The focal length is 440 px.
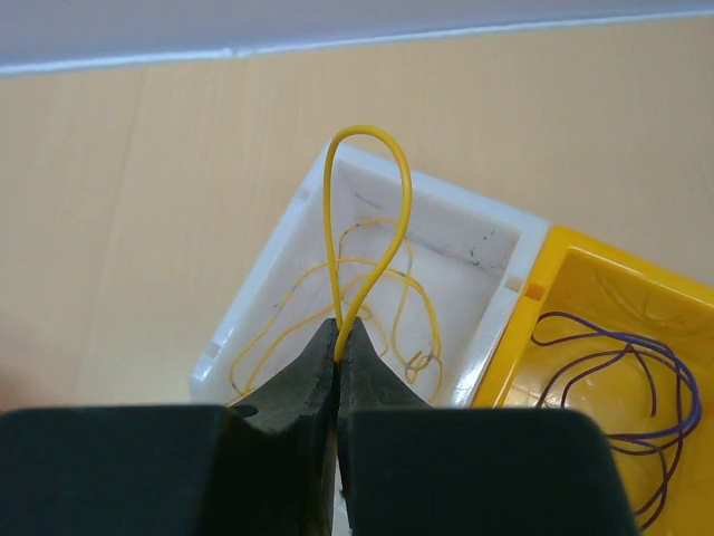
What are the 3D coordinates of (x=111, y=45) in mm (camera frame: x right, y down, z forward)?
(-214, -195, 376)

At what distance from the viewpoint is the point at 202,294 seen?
0.304 metres

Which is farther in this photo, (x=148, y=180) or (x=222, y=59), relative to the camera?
(x=222, y=59)

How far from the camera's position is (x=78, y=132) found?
36.6cm

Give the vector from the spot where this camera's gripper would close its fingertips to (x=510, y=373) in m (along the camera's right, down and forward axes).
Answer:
(0.069, 0.024, 0.035)

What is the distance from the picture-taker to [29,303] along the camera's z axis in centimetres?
32.3

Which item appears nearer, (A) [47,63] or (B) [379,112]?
(B) [379,112]

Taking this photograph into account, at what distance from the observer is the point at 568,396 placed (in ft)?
0.810

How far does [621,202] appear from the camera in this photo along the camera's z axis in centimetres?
27.8

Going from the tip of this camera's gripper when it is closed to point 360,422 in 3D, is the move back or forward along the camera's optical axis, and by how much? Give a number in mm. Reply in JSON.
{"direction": "back", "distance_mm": 116}

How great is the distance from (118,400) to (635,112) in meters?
0.397

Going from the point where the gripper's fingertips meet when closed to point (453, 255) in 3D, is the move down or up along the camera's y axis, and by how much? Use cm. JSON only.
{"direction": "up", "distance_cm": 2.9}

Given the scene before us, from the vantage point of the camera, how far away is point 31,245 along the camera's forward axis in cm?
33.9

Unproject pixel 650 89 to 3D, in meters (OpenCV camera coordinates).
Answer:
(0.200, -0.124, 0.299)

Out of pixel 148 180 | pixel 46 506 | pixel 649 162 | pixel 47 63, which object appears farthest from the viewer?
pixel 47 63

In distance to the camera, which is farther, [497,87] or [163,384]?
[497,87]

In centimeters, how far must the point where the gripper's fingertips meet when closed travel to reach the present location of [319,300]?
14.0

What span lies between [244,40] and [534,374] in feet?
1.109

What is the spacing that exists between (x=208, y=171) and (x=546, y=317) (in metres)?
0.259

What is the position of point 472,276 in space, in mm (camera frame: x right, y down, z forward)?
(71, 3, 276)

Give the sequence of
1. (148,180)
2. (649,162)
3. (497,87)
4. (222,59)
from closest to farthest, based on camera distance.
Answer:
(649,162) < (497,87) < (148,180) < (222,59)

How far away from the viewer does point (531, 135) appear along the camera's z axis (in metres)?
0.302

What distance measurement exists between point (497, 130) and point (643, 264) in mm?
154

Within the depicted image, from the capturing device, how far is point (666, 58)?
11.97 inches

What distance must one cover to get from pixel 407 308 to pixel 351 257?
4.9 cm

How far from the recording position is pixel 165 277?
1.024 ft

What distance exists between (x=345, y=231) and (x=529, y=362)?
137mm
